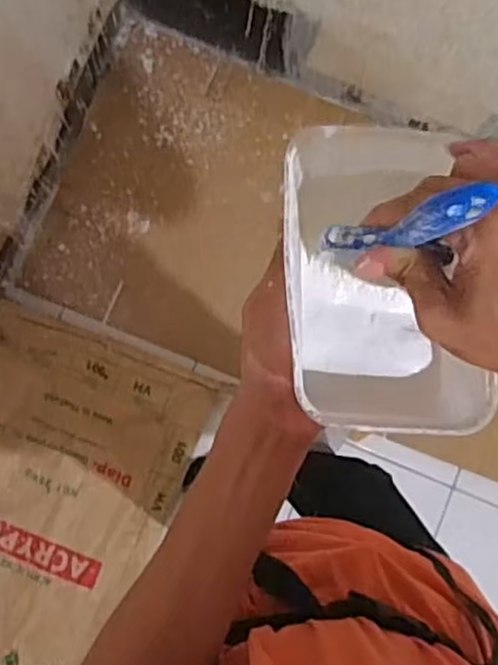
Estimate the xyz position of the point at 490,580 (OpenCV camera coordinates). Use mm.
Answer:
(492, 507, 1439)

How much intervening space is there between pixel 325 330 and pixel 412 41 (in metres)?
1.00

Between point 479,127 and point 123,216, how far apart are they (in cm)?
74.0

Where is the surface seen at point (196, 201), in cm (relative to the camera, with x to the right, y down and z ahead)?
(-11.3, -27.7, 147.9)

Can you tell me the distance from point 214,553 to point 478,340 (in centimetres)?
19.9

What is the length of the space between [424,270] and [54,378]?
45.03 inches

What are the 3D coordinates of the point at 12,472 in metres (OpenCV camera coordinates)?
(-0.474, 0.280, 1.369)

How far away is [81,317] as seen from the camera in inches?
55.62

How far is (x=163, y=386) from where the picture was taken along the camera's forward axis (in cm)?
139.2

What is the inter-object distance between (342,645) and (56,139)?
47.80 inches

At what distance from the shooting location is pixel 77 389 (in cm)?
139.1

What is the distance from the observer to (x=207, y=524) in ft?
1.37

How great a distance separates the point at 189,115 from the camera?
1493mm

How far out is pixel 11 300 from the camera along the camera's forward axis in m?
1.39

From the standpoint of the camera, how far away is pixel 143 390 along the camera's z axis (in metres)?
1.39

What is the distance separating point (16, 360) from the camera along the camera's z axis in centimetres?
137.1

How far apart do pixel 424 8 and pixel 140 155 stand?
61.7 centimetres

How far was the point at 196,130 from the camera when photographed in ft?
4.88
